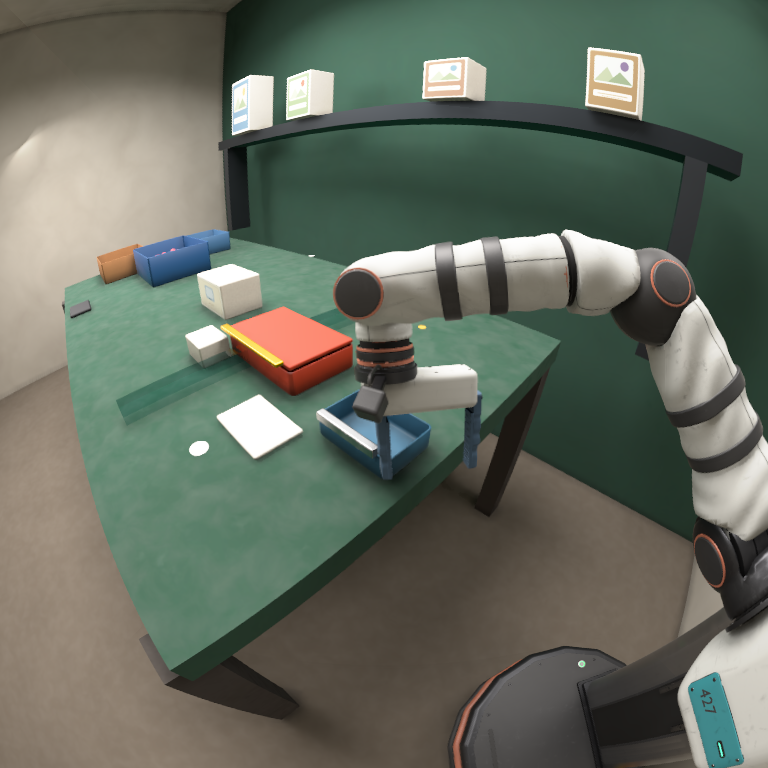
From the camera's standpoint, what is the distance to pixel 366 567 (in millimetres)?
1077

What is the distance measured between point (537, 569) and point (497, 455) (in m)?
0.451

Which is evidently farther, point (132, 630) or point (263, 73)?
point (263, 73)

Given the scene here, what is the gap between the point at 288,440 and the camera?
51.6 centimetres

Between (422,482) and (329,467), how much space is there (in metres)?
0.130

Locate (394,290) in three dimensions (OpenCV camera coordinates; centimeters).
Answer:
(0.8, -7.5, 28.2)

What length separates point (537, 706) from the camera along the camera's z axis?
1.684 feet

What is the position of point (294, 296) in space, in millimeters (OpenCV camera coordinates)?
(-265, -259, 1017)

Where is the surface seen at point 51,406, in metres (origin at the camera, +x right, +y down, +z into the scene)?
(-2.153, 0.146, 1.607)

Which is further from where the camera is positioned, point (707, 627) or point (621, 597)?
point (621, 597)

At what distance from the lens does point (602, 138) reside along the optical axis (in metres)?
0.689

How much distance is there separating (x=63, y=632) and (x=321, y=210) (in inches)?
90.23

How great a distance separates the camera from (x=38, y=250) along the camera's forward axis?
5.005ft

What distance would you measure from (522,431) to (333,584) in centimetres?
76.3

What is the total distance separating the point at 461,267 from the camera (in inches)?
10.49

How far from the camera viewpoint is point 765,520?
6.41 inches

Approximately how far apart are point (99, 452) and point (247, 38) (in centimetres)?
283.4

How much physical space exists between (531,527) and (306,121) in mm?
1934

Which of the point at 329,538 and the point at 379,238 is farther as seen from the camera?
the point at 379,238

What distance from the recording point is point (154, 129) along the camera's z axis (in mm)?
1777

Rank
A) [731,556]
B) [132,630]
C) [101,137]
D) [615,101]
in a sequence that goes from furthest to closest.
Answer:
[101,137] > [132,630] > [615,101] > [731,556]

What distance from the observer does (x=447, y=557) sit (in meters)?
1.115

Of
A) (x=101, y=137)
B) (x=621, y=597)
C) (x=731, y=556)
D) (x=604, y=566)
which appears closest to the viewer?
(x=731, y=556)
